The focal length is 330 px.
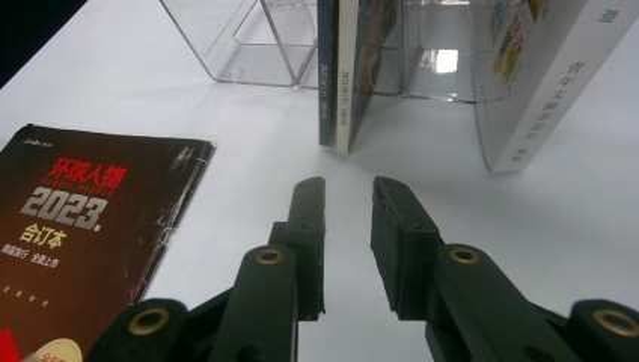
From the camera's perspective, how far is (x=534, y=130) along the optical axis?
0.14 meters

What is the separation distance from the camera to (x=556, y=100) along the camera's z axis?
0.12 metres

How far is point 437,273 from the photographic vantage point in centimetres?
6.9

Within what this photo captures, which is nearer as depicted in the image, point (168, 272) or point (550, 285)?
point (550, 285)

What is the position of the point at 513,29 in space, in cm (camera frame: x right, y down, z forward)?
(8.6, -6.7, 14.4)

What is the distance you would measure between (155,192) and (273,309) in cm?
19.8

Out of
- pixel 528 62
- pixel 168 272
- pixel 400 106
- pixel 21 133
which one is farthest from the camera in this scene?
pixel 21 133

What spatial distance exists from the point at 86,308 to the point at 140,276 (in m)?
0.04

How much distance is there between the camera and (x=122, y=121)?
0.28 m

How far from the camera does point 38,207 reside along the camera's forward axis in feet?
0.79

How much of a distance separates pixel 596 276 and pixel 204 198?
0.21m

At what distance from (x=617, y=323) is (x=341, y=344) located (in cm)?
11.6

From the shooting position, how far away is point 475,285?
0.197ft

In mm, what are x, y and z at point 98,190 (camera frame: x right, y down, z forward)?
(-160, 7, 236)

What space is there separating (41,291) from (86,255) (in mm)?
33

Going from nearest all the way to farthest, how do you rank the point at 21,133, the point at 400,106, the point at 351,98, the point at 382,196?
1. the point at 382,196
2. the point at 351,98
3. the point at 400,106
4. the point at 21,133

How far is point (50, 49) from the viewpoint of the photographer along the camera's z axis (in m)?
0.38

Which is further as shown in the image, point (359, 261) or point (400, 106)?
point (400, 106)

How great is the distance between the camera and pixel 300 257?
74 millimetres

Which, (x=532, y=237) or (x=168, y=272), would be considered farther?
(x=168, y=272)

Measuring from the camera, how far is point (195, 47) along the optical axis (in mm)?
247

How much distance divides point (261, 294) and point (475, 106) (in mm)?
188

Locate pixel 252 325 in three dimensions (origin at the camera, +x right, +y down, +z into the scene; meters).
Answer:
(-0.011, 0.023, 0.052)
